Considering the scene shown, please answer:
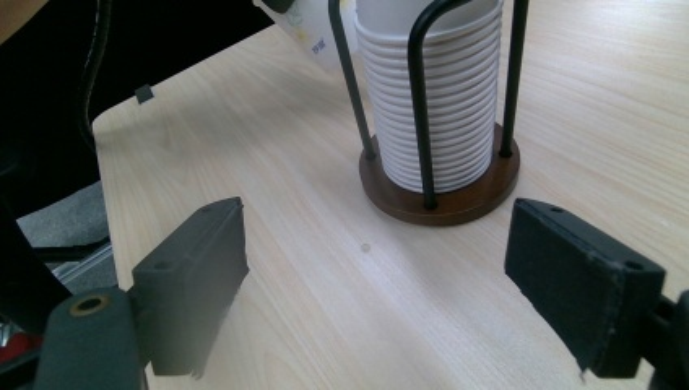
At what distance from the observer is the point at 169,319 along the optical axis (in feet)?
0.219

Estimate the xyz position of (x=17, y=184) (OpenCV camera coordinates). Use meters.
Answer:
(-0.335, -0.010, 0.359)

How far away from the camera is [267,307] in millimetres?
210

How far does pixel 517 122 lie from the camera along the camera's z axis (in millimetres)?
262

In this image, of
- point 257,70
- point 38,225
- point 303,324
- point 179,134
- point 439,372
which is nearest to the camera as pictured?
point 439,372

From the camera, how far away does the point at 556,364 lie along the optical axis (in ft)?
0.514

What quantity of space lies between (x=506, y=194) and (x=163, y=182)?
28.2 centimetres

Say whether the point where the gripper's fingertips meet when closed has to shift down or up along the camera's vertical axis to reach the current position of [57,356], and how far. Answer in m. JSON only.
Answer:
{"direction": "down", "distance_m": 0.016}

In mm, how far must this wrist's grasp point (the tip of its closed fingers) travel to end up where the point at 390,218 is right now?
122

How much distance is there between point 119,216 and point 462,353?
286mm

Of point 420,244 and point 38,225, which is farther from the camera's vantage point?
point 38,225

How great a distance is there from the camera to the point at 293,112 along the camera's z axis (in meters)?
0.343

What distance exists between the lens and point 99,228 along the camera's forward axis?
1266 millimetres

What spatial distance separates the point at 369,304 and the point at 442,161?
91mm

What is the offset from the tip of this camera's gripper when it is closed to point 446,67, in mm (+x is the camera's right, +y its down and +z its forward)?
(38, -65, 50)

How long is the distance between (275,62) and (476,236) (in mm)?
329

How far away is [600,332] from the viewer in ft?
0.216

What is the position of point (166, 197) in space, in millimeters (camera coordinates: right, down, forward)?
(-152, 3, 303)

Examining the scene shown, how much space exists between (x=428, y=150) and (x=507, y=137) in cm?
7.2

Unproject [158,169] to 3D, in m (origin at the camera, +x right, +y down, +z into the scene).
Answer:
(-0.176, -0.023, 0.335)

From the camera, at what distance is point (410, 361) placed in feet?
0.565

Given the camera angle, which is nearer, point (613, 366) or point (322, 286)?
point (613, 366)

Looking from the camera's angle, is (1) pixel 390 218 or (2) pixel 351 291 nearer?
(2) pixel 351 291

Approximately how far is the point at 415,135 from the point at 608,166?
0.426ft

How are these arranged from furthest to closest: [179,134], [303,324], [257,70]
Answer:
[257,70] > [179,134] > [303,324]

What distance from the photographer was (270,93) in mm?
380

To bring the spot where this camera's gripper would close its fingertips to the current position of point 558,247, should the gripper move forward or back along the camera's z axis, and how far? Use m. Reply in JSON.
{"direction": "back", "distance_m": 0.037}
